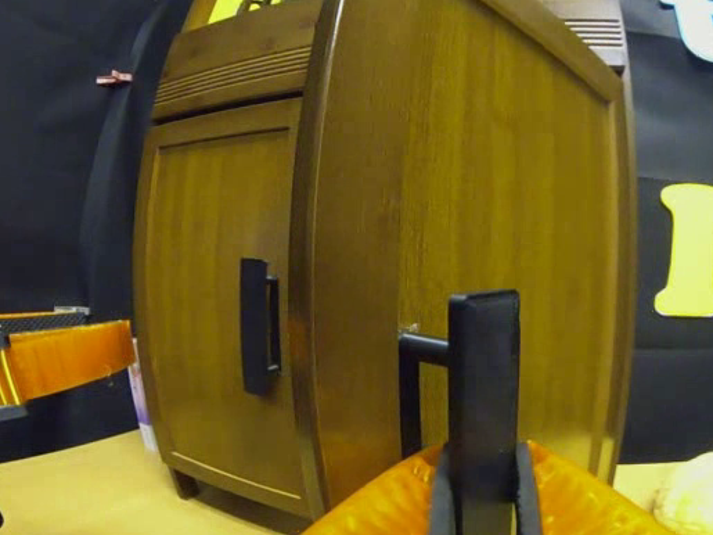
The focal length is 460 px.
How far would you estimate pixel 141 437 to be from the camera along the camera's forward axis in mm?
743

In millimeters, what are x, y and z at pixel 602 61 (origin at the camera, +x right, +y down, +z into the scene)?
(175, -177, 260)

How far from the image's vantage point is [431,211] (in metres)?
0.16

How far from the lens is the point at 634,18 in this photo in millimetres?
694

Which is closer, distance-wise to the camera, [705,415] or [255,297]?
[255,297]

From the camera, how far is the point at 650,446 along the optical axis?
73.7cm

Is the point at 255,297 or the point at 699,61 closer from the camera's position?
the point at 255,297

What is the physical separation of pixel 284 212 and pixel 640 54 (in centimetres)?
83.9

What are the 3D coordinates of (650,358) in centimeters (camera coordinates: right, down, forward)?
(57.6, 22.2, 73.4)

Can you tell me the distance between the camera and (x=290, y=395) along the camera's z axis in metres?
0.43

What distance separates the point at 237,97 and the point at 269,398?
0.36 meters

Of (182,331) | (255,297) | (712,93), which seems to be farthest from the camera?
(712,93)

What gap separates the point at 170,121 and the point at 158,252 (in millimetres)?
186

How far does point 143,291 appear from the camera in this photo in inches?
20.28

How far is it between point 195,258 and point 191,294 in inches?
1.81

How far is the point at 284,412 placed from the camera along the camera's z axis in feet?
1.44

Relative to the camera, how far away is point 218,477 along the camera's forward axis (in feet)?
1.66

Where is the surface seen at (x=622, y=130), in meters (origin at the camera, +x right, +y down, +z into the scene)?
(0.201, -0.122, 0.283)

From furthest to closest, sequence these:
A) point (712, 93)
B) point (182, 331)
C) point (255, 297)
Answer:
point (712, 93), point (182, 331), point (255, 297)

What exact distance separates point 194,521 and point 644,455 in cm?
89.2

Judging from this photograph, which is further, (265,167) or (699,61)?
(699,61)

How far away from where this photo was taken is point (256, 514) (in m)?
0.55

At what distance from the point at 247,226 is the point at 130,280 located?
0.84m
